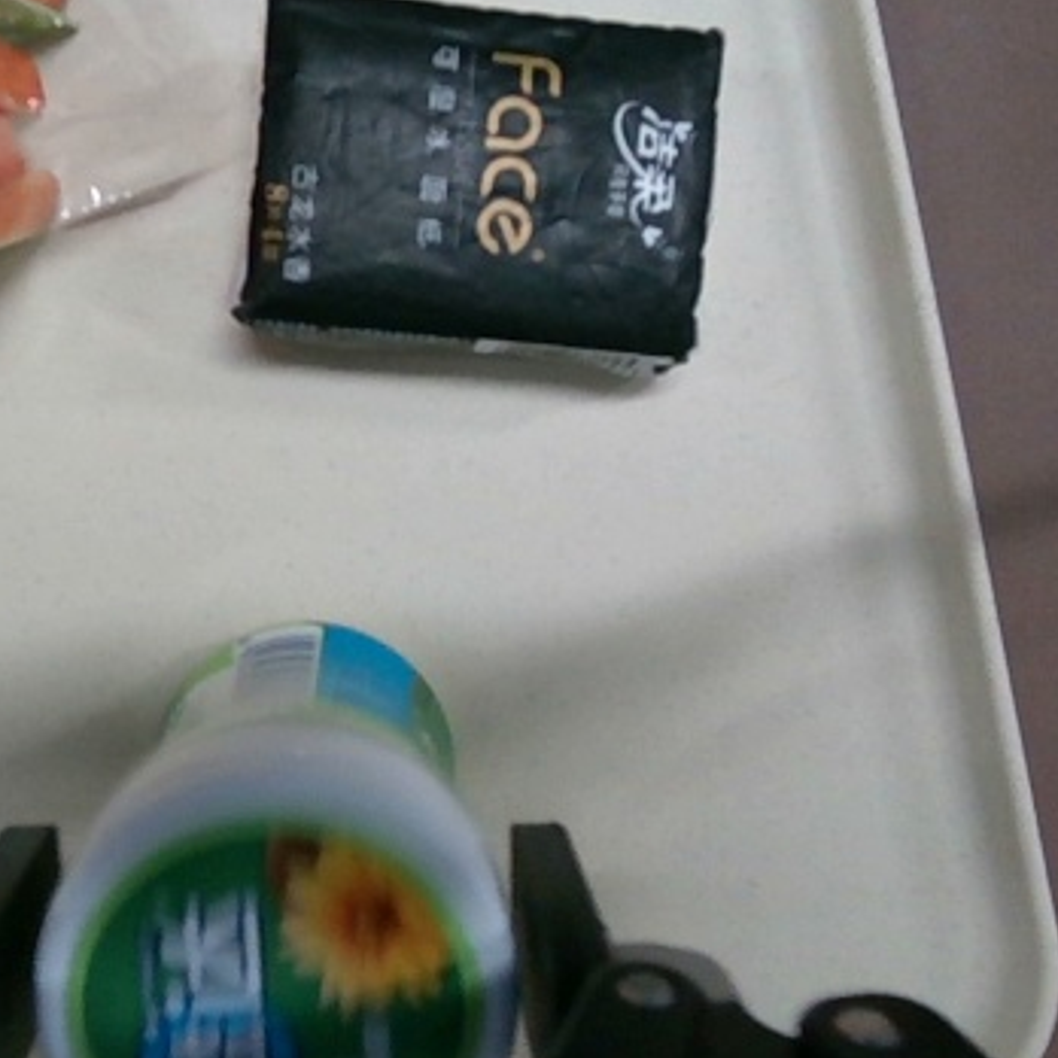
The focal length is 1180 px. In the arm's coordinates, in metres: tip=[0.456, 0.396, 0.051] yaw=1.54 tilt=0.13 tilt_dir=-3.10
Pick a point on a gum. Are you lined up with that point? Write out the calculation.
Gum: at (275, 974)
Spot straight below the gripper: (292, 866)
Offset right in the image ≈ 0.000 m
Offset up in the image ≈ -0.001 m
Image right, in the arm's axes = (cos(yaw), sin(yaw)) = (cos(1.54), sin(1.54)) = (0.031, 1.000)
Image up, in the arm's axes = (-sin(yaw), cos(yaw)) = (-1.000, 0.031)
Move = offset right * image right + offset up * image up = 0.000 * (0.031, 1.000) + (-0.001) * (-1.000, 0.031) = (0.001, 0.000) m
Target = tip + move = (0.456, 0.396) + (0.001, 0.000) = (0.457, 0.396) m
Length of the move = sqrt(0.001^2 + 0.000^2) = 0.001 m
Lined up (within 0.02 m)? 0.001 < 0.02, so yes
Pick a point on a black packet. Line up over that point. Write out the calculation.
Black packet: at (475, 183)
Spot straight below the gripper: (292, 866)
Offset right in the image ≈ 0.028 m
Offset up in the image ≈ 0.096 m
Image right, in the arm's axes = (cos(yaw), sin(yaw)) = (cos(1.54), sin(1.54)) = (0.031, 1.000)
Image up, in the arm's axes = (-sin(yaw), cos(yaw)) = (-1.000, 0.031)
Move = offset right * image right + offset up * image up = 0.028 * (0.031, 1.000) + 0.096 * (-1.000, 0.031) = (-0.095, 0.031) m
Target = tip + move = (0.456, 0.396) + (-0.095, 0.031) = (0.361, 0.427) m
Length of the move = sqrt((-0.095)^2 + 0.031^2) = 0.100 m
Lined up before the move (within 0.02 m)? 0.100 >= 0.02, so no
